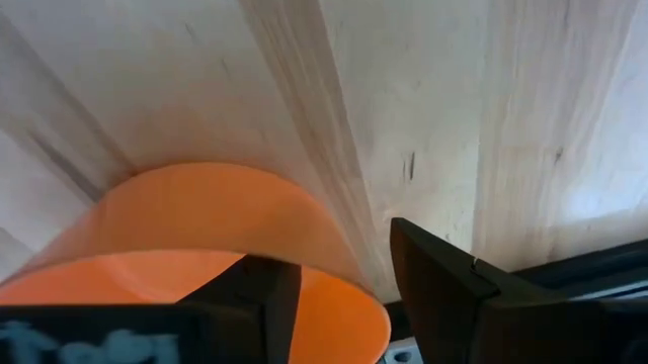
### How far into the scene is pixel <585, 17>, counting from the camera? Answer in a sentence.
The depth is 9.5 centimetres.

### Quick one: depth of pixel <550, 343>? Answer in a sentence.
I'd say 4.3 centimetres.

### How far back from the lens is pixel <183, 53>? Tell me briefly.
Around 8.8 centimetres.

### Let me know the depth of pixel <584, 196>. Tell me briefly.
Depth: 14.8 centimetres.

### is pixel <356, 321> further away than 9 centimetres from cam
Yes

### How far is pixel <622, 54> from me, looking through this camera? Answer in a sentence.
The depth is 10.4 centimetres.

